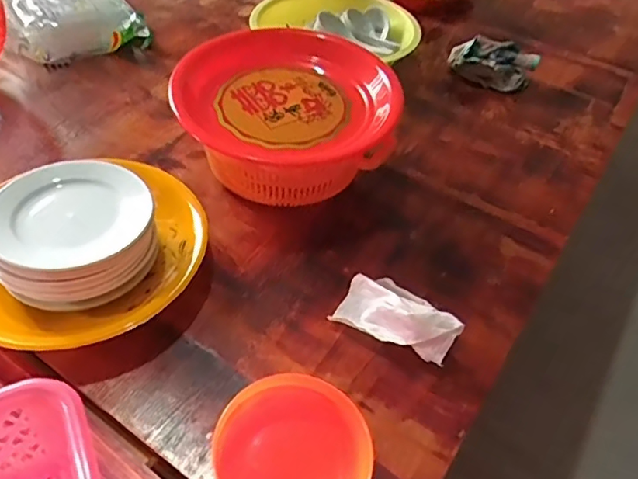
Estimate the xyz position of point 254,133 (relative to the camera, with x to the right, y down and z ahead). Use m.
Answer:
(-0.071, -0.116, 0.600)

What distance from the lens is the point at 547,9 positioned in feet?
3.508

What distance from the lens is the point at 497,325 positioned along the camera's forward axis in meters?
0.530

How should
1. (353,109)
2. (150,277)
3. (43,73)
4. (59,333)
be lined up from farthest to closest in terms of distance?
(43,73)
(353,109)
(150,277)
(59,333)

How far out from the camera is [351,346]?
19.79 inches

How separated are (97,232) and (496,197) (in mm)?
450

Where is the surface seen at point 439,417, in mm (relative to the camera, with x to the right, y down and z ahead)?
(102, 150, 465)

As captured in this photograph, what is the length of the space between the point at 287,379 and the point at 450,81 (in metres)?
0.598

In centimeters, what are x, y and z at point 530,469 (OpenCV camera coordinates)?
(52.2, 56.9, 137.0)

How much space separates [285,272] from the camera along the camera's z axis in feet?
1.834

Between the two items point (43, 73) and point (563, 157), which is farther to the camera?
point (43, 73)

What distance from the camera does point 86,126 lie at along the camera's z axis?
0.708m

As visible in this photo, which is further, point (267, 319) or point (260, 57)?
point (260, 57)

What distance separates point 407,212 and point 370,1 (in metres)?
0.429

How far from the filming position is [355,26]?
0.819 meters

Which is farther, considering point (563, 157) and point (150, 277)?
point (563, 157)

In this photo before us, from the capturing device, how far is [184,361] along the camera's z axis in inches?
19.05

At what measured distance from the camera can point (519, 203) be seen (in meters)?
0.658

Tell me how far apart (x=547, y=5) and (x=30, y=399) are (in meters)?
1.094

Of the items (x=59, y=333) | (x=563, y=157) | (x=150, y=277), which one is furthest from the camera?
(x=563, y=157)

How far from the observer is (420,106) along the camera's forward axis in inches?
30.99

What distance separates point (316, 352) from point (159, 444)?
0.154 metres

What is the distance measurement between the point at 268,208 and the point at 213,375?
0.212 m
